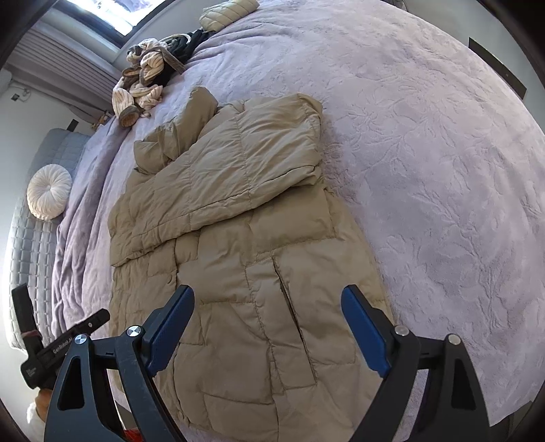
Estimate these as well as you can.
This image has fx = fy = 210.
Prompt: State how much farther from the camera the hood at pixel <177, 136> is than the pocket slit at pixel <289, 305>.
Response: 0.132 metres

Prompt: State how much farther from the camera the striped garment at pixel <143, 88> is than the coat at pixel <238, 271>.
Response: 0.324 metres

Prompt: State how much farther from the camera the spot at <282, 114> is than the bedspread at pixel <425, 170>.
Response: 0.064 metres

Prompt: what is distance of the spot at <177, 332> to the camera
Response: 0.088 metres

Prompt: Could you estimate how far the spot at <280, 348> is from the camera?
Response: 0.198 metres

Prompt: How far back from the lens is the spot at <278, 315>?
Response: 0.205 metres

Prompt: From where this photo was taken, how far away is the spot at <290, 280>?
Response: 0.209 metres

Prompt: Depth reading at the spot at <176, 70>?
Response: 0.568 metres

